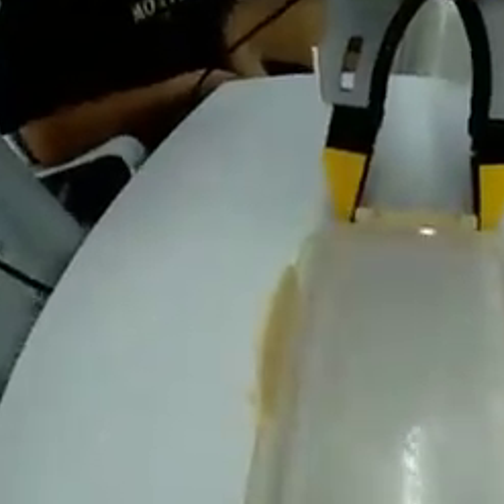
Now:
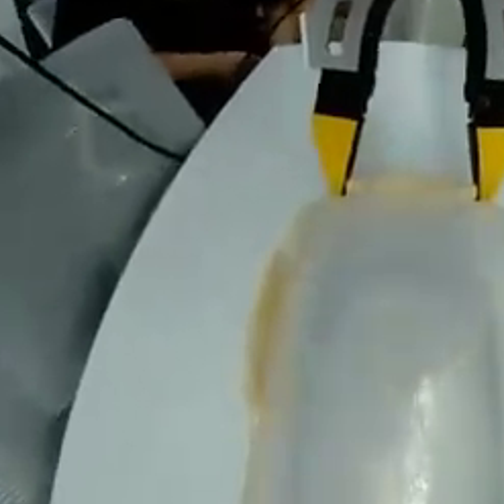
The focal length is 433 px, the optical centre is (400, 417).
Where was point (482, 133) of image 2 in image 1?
moved
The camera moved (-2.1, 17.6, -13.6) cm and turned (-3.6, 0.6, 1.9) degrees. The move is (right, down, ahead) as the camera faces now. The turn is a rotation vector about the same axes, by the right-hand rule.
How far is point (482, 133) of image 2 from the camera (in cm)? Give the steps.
In image 1: it moved, so can't triangulate
Estimated depth ≈ 15.8 cm
